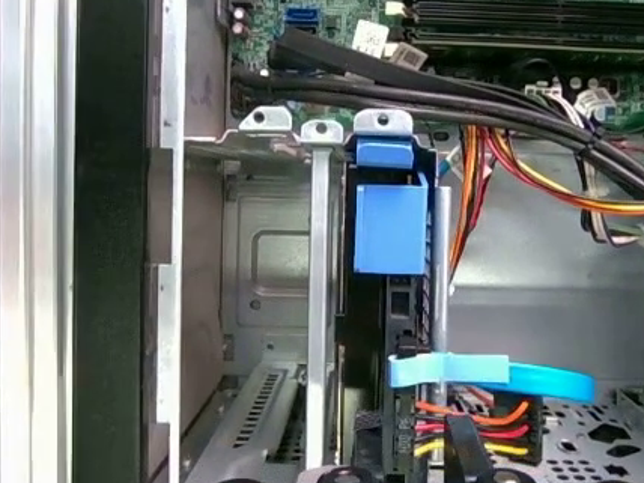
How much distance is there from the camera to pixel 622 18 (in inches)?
11.28

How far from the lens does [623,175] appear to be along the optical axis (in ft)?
0.778

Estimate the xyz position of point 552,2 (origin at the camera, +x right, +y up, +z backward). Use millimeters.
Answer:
(119, 124, -290)

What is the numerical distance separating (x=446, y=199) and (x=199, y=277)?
14.3 centimetres

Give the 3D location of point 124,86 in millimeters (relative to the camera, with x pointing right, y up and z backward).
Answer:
(-51, 41, -159)

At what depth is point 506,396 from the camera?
188mm

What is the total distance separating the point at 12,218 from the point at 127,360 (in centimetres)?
22.2

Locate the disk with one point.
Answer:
(388, 288)

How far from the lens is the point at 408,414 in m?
0.184

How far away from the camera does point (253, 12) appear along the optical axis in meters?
0.308

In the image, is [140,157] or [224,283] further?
[224,283]

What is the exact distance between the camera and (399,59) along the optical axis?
247 mm

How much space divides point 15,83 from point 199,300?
0.170 metres

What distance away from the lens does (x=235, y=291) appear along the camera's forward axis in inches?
13.16

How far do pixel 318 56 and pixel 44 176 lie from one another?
7.30 inches

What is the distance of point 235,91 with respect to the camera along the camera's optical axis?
304mm

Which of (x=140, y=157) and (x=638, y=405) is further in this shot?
(x=638, y=405)
